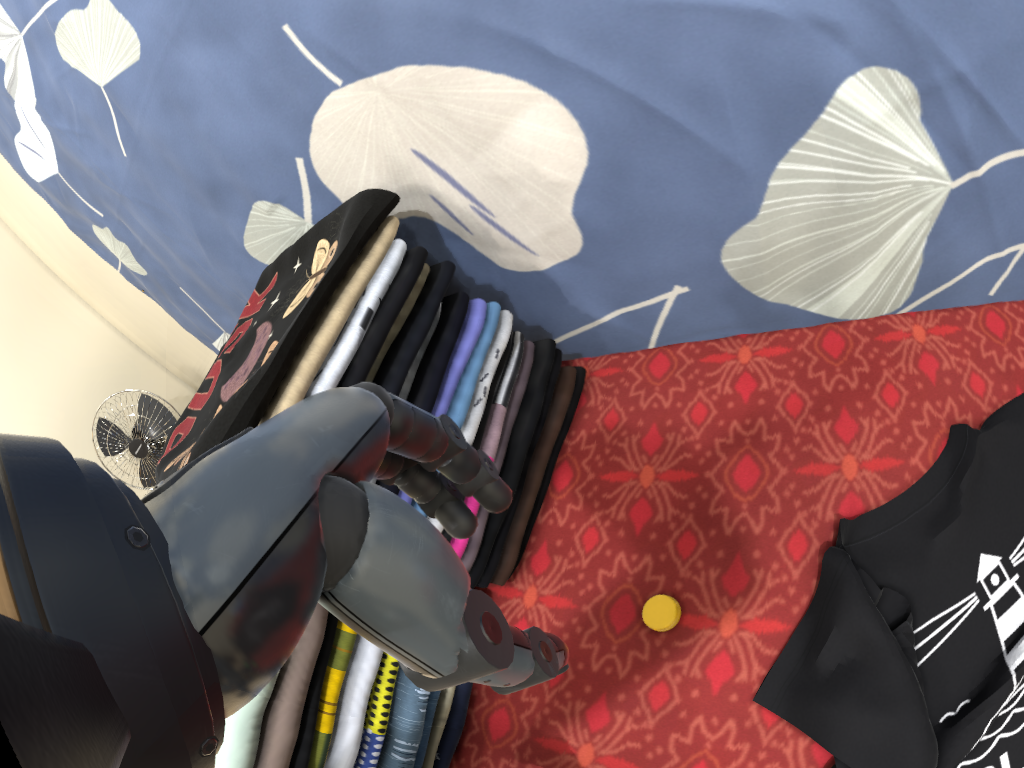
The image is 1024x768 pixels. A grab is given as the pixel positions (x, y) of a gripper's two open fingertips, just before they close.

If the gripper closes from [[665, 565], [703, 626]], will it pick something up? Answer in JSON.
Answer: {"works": false, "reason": "slips"}

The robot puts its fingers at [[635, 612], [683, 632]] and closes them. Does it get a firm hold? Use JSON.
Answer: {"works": true}

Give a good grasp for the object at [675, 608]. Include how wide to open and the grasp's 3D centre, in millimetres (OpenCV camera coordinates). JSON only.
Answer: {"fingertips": [[648, 640], [677, 586]], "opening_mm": 52, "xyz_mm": [126, 192, 319]}

